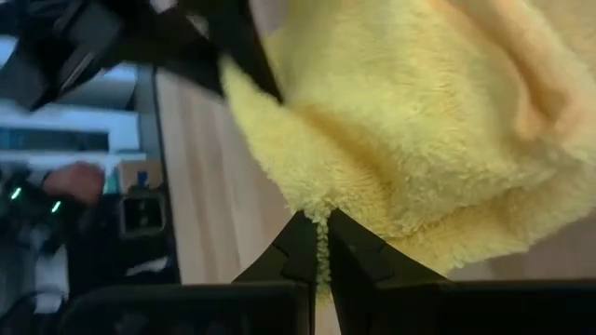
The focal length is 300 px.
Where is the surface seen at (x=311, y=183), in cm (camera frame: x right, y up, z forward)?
(0.5, -0.6, 10.8)

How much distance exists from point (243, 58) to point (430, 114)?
86 millimetres

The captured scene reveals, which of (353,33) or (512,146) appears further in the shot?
(353,33)

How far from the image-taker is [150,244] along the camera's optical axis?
34.1 centimetres

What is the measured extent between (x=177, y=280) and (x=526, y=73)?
0.360 metres

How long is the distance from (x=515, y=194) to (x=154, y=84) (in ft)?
1.408

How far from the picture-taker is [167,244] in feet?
1.143

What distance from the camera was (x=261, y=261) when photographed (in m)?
0.066

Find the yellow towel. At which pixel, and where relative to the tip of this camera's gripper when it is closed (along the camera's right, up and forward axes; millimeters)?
(320, 208), offset (-2, 5, -7)

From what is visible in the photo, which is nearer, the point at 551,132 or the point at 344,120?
the point at 551,132

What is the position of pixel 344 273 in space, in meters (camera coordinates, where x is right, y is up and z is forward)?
(0.013, -0.028, 0.080)

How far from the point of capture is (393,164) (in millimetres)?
109

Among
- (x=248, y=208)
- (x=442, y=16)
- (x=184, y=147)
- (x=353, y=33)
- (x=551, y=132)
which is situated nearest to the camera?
(x=551, y=132)

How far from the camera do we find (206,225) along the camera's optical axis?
0.286 meters

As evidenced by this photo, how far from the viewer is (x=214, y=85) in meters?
0.151

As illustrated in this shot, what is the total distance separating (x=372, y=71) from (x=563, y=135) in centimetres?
6.7

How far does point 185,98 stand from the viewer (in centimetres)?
32.5

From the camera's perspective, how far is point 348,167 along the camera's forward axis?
0.111 m
